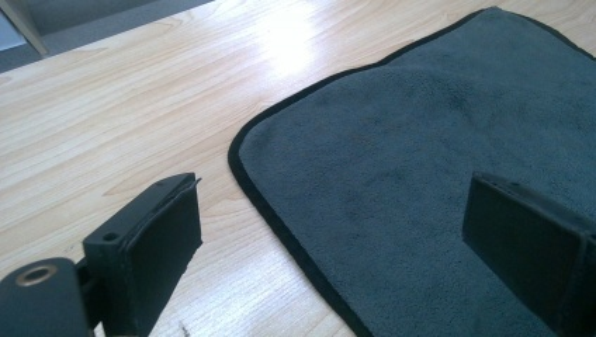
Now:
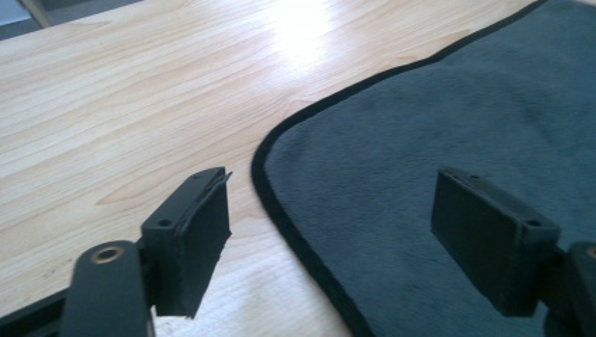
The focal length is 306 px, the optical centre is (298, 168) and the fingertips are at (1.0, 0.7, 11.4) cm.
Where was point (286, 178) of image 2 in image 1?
[256, 161]
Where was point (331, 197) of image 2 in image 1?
[292, 174]
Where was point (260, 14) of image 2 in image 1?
[235, 35]
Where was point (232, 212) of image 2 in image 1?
[211, 198]
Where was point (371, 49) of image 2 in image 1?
[329, 60]
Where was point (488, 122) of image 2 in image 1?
[420, 109]
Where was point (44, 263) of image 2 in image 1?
[63, 242]
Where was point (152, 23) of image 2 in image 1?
[143, 47]
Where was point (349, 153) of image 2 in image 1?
[307, 140]
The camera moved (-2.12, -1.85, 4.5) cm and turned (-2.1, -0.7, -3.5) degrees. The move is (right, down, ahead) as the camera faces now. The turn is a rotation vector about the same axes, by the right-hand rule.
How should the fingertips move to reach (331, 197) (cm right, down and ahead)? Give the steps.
Same point in image 1: (292, 174)
Lens distortion: small
Corrected for the turn = (292, 174) rotated by (2.1, 0.7, 3.5) degrees = (296, 163)
Parallax in x = 296 - 331 = -35 px
Pixels from centre = 296 - 298 = -2 px
Depth = (focal length × move right - pixels from centre × move ahead) / parallax = (306 × (-2.12) - (-2) × 4.5) / (-35) = (-648.72 - (-9)) / (-35) = -639.72 / (-35) = 18.3 cm
Right of the camera = (x - centre x) × depth / focal length = (331 - 298) × 18.3 / 306 = 2.0 cm
Down from the camera = (y - centre y) × depth / focal length = (197 - 168) × 18.3 / 306 = 1.7 cm
Offset = (right, down, depth) - fingertips = (2.0, 1.7, 18.3) - (1.0, 0.7, 11.4) = (1.0, 1.0, 6.9) cm
If I closed now, would that point be between the fingertips? no
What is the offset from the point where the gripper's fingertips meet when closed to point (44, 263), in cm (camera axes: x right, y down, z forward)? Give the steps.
Same point in image 1: (63, 242)
Lens distortion: small
Corrected for the turn = (63, 242) rotated by (2.1, 0.7, 3.5) degrees = (67, 216)
Parallax in y = 216 - 263 = -47 px
Pixels from centre = 216 - 168 = 48 px
Depth = (focal length × move down - pixels from centre × move ahead) / parallax = (306 × (-1.85) - 48 × 4.5) / (-47) = (-566.1 - 216) / (-47) = -782.1 / (-47) = 16.6 cm
Right of the camera = (x - centre x) × depth / focal length = (44 - 298) × 16.6 / 306 = -13.8 cm
Down from the camera = (y - centre y) × depth / focal length = (263 - 168) × 16.6 / 306 = 5.2 cm
Offset = (right, down, depth) - fingertips = (-13.8, 5.2, 16.6) - (1.0, 0.7, 11.4) = (-14.8, 4.5, 5.2) cm
If I closed now, would that point be between the fingertips? no
